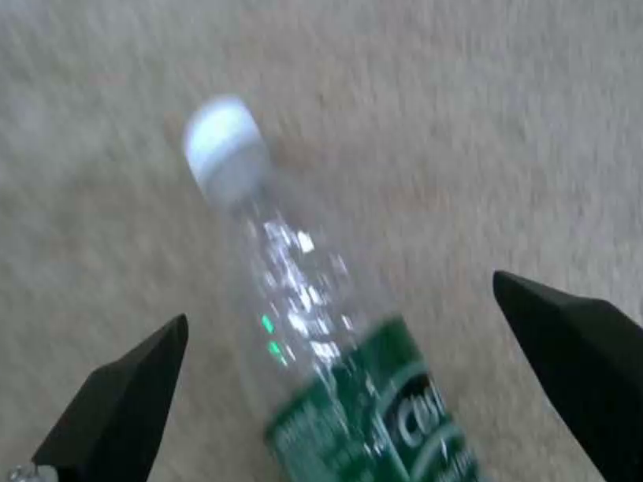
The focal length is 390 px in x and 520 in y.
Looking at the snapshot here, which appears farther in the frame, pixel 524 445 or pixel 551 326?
pixel 524 445

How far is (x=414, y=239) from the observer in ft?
0.588

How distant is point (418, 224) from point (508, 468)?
0.280ft

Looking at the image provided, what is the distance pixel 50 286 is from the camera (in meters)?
0.159

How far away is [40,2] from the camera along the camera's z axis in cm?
19.1

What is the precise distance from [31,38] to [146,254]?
0.347 feet

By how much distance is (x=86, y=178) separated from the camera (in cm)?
17.1

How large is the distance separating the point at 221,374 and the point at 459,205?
0.403 feet

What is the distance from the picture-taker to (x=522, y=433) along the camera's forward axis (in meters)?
0.163

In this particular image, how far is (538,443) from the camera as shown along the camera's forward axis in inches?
6.41

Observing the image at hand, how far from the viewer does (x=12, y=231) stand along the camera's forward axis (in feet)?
0.533

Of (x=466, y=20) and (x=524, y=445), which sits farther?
(x=466, y=20)

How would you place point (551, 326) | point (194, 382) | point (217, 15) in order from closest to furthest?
point (551, 326)
point (194, 382)
point (217, 15)

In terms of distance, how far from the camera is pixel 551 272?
18.2 centimetres

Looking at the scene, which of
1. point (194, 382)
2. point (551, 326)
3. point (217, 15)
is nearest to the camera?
point (551, 326)

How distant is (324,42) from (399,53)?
40mm

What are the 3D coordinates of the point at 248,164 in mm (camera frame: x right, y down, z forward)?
(-30, -24, 159)

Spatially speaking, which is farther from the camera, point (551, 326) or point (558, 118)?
point (558, 118)

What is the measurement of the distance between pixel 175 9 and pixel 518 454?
22.5 cm

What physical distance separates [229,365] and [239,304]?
0.064ft

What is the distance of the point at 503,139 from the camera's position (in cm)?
19.7

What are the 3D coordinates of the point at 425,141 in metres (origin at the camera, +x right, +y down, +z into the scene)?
(0.052, -0.037, 0.192)

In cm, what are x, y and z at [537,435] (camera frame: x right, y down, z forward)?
(9.1, 6.2, 16.3)
